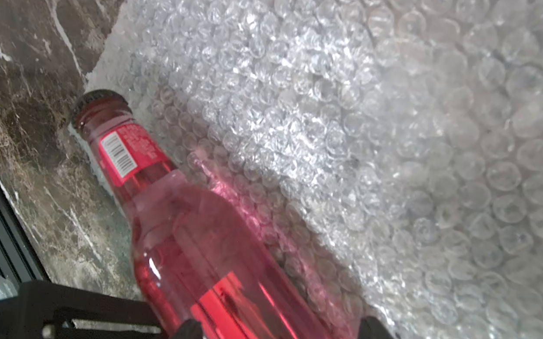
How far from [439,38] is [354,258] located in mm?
91

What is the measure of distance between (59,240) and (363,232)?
25.6 cm

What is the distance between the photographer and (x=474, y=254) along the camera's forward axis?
0.11m

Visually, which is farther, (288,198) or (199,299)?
(288,198)

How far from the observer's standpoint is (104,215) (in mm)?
218

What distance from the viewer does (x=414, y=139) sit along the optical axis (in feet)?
0.37

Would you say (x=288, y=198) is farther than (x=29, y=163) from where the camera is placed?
No

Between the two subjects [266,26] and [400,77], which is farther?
[266,26]

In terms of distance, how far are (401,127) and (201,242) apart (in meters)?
0.09

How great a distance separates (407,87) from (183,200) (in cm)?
10.4

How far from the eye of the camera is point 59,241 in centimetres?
25.5

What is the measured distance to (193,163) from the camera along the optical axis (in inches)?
6.61

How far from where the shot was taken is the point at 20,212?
0.28 m

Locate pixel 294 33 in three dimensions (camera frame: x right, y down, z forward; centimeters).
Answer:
(1.0, -5.7, 13.0)

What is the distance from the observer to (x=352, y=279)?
0.14m

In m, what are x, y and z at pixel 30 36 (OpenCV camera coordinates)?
(-0.184, -0.095, 0.228)

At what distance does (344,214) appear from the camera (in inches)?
5.22

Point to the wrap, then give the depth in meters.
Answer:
[451,135], 0.107 meters
